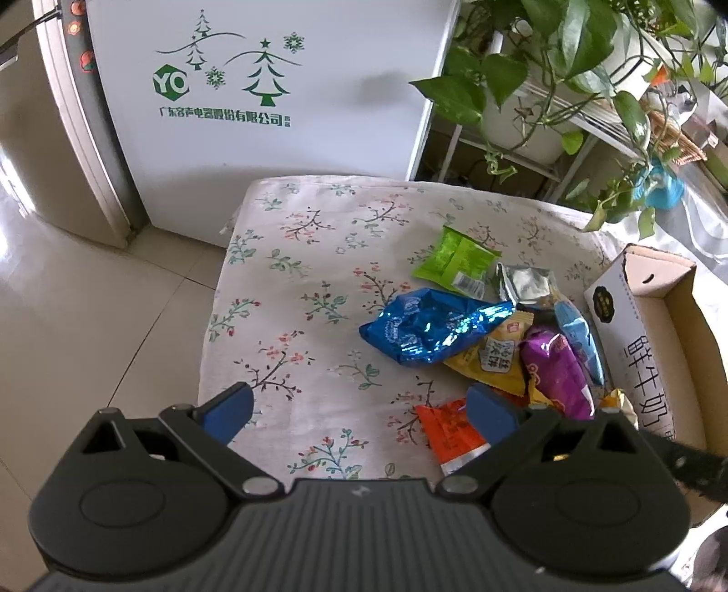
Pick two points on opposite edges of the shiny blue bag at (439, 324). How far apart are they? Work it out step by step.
Physical size ~ 5.1 cm
Edges: (421, 289), (454, 354)
Size in the image = sqrt((454 - 421)**2 + (354 - 289)**2) = 73 px
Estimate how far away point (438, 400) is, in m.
0.25
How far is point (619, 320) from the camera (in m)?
0.26
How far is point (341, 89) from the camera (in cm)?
30.4
